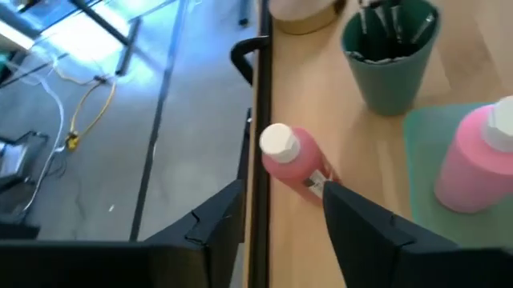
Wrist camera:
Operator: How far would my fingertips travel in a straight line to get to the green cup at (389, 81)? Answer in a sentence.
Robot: The distance separating the green cup at (389, 81) from the fingertips is 208 mm.
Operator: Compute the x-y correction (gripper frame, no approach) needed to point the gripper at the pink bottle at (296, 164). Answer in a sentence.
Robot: To center the pink bottle at (296, 164) on the tool axis, the gripper moves 21 mm right and 33 mm down.
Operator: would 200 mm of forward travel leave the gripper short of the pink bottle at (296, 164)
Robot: No.
